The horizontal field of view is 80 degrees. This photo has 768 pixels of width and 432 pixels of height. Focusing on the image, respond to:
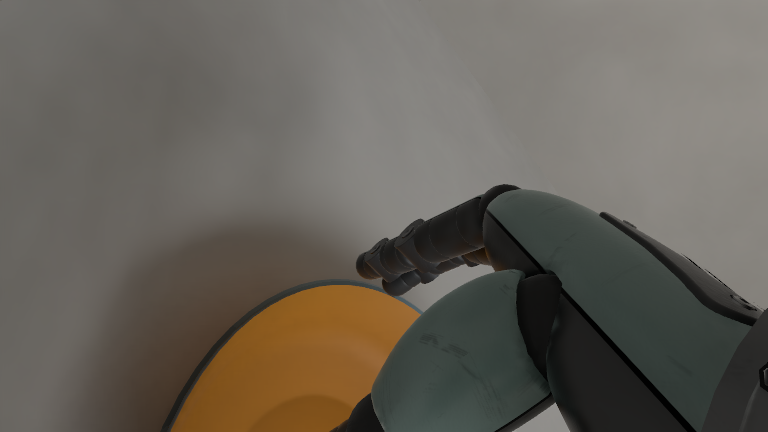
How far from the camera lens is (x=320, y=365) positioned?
227 millimetres

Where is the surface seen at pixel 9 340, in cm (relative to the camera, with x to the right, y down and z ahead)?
(-12.7, 4.2, 15.6)

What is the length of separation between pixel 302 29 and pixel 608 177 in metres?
0.84

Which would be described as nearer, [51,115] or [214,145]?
[51,115]

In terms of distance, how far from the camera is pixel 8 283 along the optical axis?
0.16 meters

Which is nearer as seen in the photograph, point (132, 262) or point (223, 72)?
point (132, 262)

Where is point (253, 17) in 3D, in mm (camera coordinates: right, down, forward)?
(-93, -142, 328)

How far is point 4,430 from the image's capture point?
0.14 m

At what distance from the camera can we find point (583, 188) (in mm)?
1025

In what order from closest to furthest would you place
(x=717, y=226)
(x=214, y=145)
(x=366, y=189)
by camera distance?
(x=214, y=145) → (x=366, y=189) → (x=717, y=226)

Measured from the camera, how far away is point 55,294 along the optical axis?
17.1 cm

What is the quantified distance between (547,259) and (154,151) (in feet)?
0.68

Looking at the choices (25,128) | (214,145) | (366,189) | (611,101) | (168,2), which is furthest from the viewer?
(611,101)

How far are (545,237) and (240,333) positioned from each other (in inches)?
4.81

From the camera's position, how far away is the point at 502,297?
7.7cm

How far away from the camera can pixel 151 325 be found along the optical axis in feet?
0.62

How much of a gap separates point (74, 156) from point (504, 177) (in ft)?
1.46

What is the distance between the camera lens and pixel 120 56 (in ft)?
0.77

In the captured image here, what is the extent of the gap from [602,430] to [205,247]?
20.2 centimetres

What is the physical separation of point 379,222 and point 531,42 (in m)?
0.72

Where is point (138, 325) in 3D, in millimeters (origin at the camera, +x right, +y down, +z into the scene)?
(-100, 45, 187)

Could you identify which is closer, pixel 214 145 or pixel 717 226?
pixel 214 145

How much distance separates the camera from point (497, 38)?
91.5 centimetres
